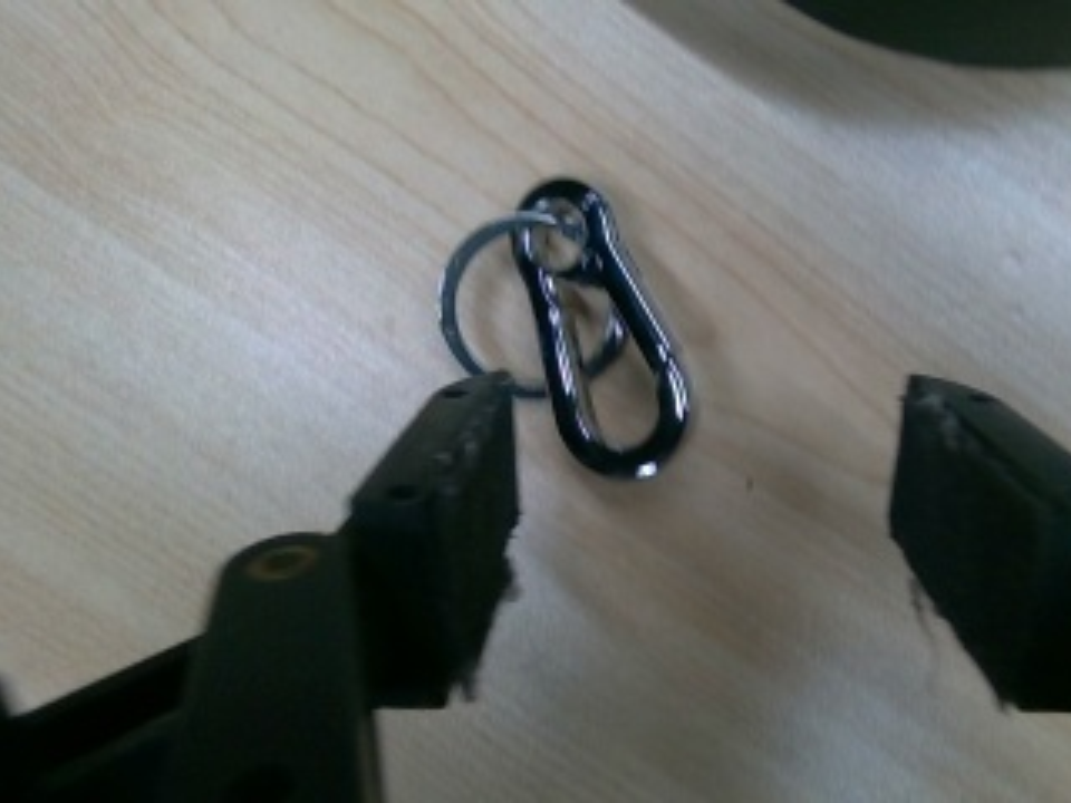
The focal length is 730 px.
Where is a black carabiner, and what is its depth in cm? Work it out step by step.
Location: (604, 269)
Edge pixels: (558, 179), (644, 478)
Span in the image = √((644 - 558)² + (478 - 179)²) = 311 px
Physical span ≈ 5.1 cm
Depth = focal length · physical span / span in the image = 730 · 5.1 / 311 = 12.0 cm
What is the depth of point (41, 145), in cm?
12.4
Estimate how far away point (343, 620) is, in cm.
6.0
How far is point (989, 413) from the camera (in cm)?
8.8
